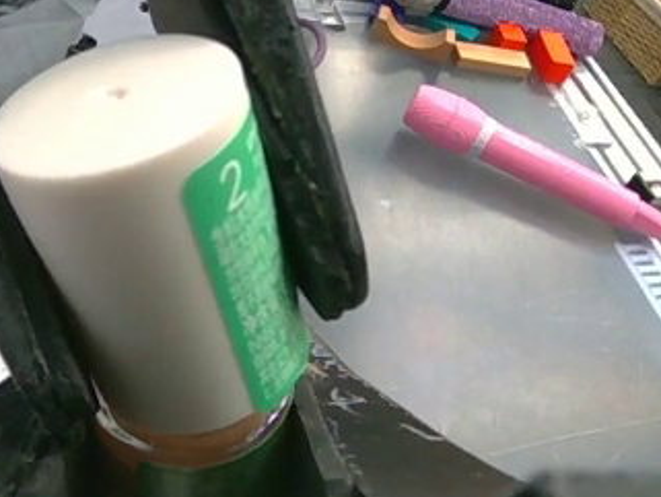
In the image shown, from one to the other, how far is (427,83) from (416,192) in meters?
0.155

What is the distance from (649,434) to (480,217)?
0.201 meters

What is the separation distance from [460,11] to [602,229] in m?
0.259

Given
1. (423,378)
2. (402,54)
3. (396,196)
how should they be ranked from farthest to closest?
(402,54) > (396,196) > (423,378)

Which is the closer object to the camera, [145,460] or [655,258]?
[145,460]

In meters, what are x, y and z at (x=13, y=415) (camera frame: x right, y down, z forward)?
(-0.033, 0.017, 0.089)

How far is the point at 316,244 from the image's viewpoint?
87mm

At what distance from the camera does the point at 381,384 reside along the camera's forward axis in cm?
59.4

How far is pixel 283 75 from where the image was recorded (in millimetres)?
84

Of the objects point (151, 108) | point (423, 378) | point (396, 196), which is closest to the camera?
point (151, 108)

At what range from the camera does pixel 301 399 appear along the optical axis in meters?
0.100

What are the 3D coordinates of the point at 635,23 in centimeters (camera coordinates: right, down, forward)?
(85.6, -64.4, 263.9)

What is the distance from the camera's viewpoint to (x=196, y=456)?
0.310 ft

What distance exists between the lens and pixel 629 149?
87.1cm

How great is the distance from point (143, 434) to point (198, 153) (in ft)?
0.104

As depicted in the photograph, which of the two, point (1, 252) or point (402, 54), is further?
point (402, 54)

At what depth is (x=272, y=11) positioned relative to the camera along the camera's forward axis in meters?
0.084

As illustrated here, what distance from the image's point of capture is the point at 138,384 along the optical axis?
0.087m

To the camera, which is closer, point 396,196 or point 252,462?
point 252,462

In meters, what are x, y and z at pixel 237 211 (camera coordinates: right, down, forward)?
(-0.008, -0.003, 0.078)

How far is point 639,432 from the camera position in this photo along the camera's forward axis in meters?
0.642
